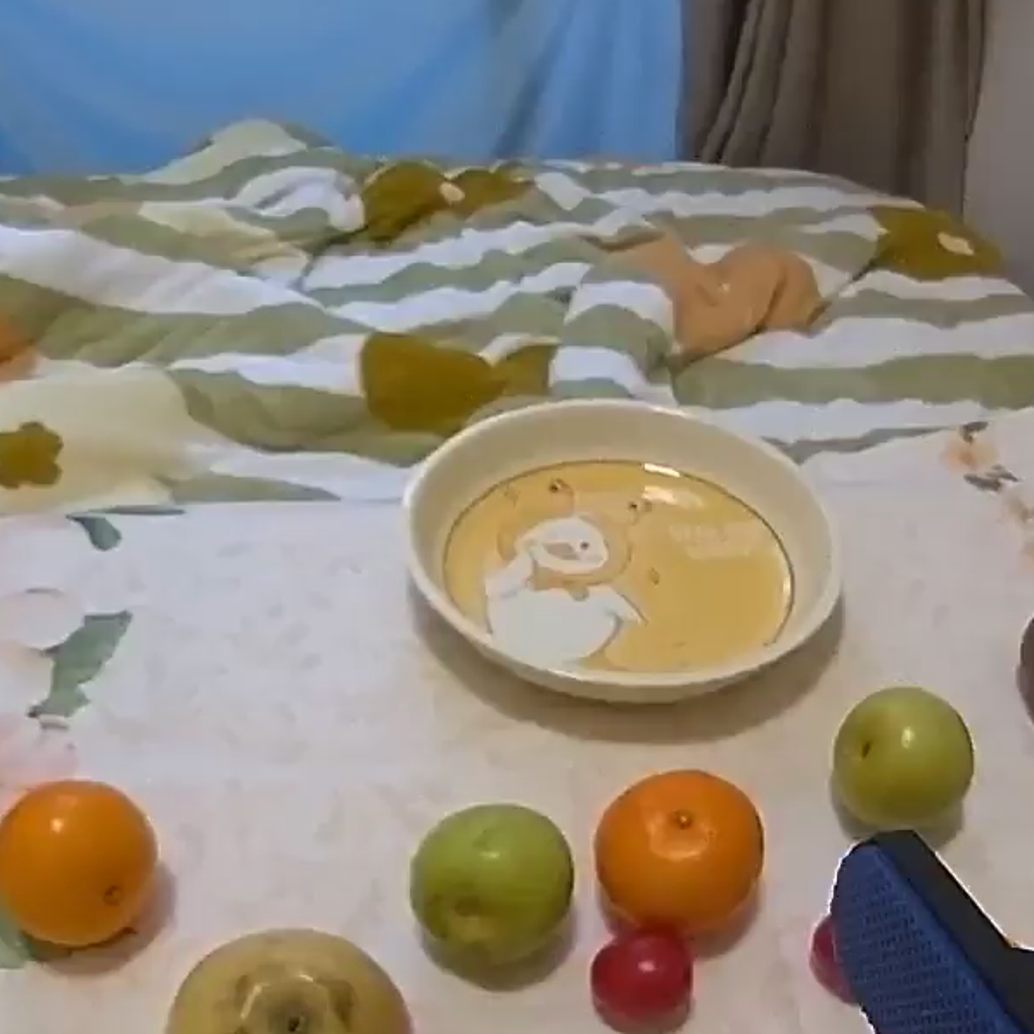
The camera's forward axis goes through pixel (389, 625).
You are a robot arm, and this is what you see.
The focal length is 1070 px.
(1) Assuming the axes x right, y down, z forward, what is the location of the large yellow-green apple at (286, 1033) in centimeters relative to the camera?
Solution: (-2.9, 13.9, 26.8)
